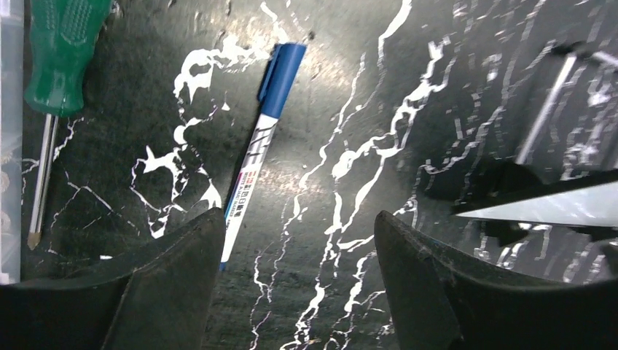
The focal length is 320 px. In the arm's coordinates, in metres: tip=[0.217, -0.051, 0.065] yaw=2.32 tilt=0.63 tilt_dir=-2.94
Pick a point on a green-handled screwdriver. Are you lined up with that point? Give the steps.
Green-handled screwdriver: pixel (62, 51)
Where the gripper would land if it went straight down: (269, 179)
Error right in the picture ≈ -0.088 m
Error up in the picture ≈ 0.073 m
Picture right, in the arm's axes = (cos(yaw), sin(yaw)) = (cos(2.32), sin(2.32)) = (-0.681, 0.732)
Picture up, in the arm's axes = (-sin(yaw), cos(yaw)) = (-0.732, -0.681)
Move = error right · picture right + error up · picture up = -0.088 · (-0.681, 0.732) + 0.073 · (-0.732, -0.681) = (0.006, -0.114) m
Target = tip + move = (0.217, -0.051) + (0.006, -0.114) = (0.223, -0.165) m
Length of the move = √(0.006² + (-0.114)²) = 0.114 m
Lined up (within 0.02 m)? 0.114 ≥ 0.02, so no
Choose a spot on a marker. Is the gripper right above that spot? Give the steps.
Marker: pixel (259, 146)
Where the gripper would land if it went straight down: (269, 179)
Error right in the picture ≈ -0.007 m
Error up in the picture ≈ 0.023 m
Picture right, in the arm's axes = (cos(yaw), sin(yaw)) = (cos(2.32), sin(2.32)) = (-0.681, 0.732)
Picture up, in the arm's axes = (-sin(yaw), cos(yaw)) = (-0.732, -0.681)
Move = error right · picture right + error up · picture up = -0.007 · (-0.681, 0.732) + 0.023 · (-0.732, -0.681) = (-0.012, -0.021) m
Target = tip + move = (0.217, -0.051) + (-0.012, -0.021) = (0.205, -0.072) m
Length of the move = √((-0.012)² + (-0.021)²) = 0.024 m
Lined up (within 0.02 m)? 0.024 ≥ 0.02, so no
